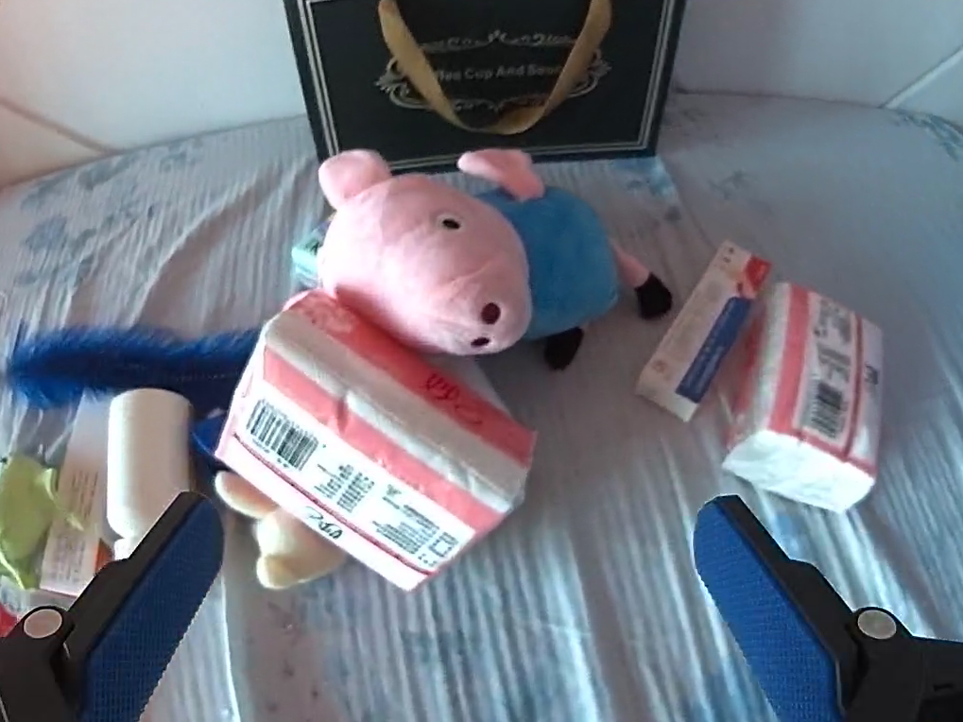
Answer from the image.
Question: Tell me if the pink-and-white tissue pack at (363, 437) would slide into a 7 inches opening without touching the sides. Return a boolean.
Answer: True

Question: I need the actual distance from the pink pig plush at (452, 270) to the pink-and-white tissue pack at (363, 437), not the on-screen one.
Answer: About 3 inches.

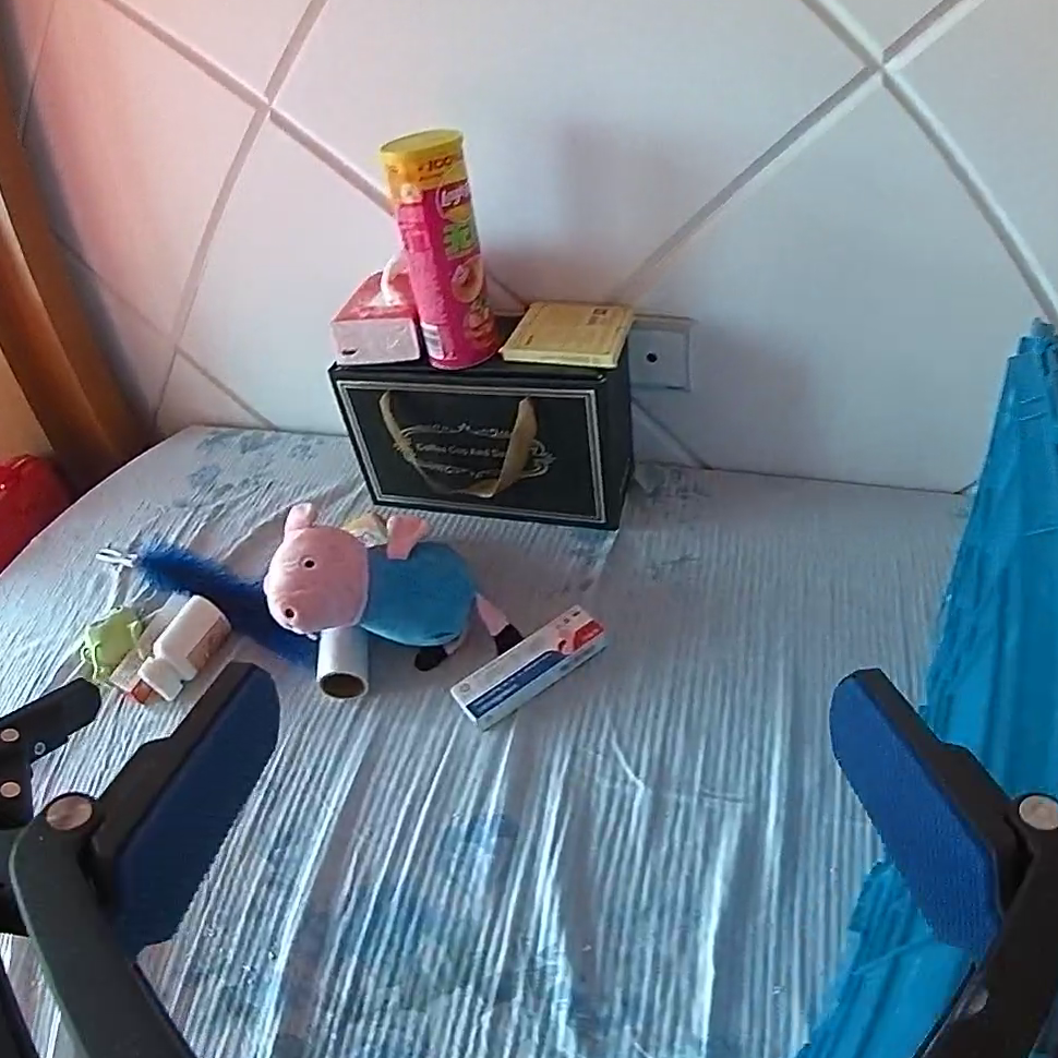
Question: Tell me if the blue dress would slide into a 2 inches opening without touching the sides. Return a boolean.
Answer: False

